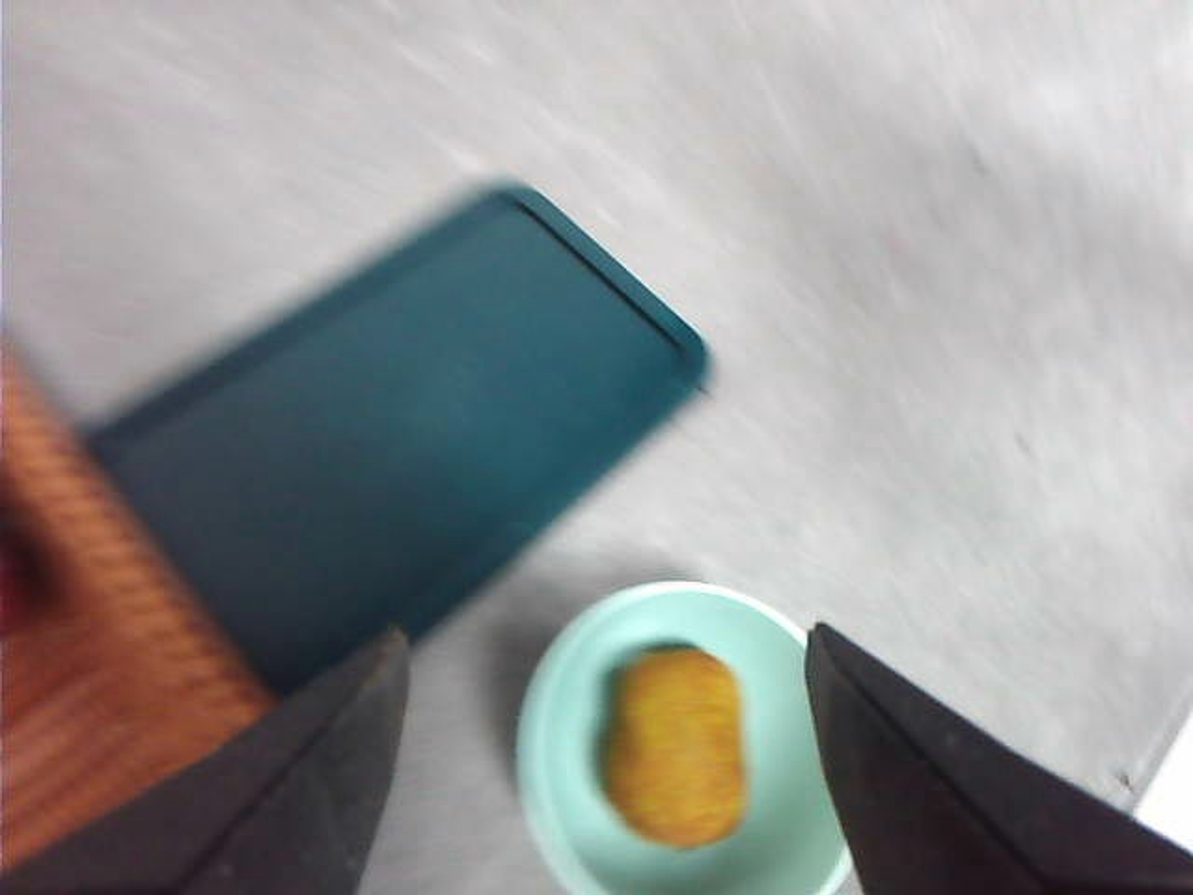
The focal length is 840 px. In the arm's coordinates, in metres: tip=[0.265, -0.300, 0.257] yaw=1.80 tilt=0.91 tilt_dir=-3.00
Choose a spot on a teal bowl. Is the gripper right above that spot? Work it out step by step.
Teal bowl: pixel (789, 849)
Spot straight below the gripper: (548, 846)
Offset right in the image ≈ 0.087 m
Offset up in the image ≈ -0.003 m
Image right, in the arm's axes = (cos(yaw), sin(yaw)) = (cos(1.80), sin(1.80)) = (-0.227, 0.974)
Image up, in the arm's axes = (-sin(yaw), cos(yaw)) = (-0.974, -0.227)
Move = offset right × image right + offset up × image up = 0.087 × (-0.227, 0.974) + (-0.003) × (-0.974, -0.227) = (-0.017, 0.085) m
New position = tip + move = (0.265, -0.300) + (-0.017, 0.085) = (0.248, -0.215) m
Distance to move = √((-0.017)² + 0.085²) = 0.087 m
Lined up (within 0.02 m)? 0.087 ≥ 0.02, so no
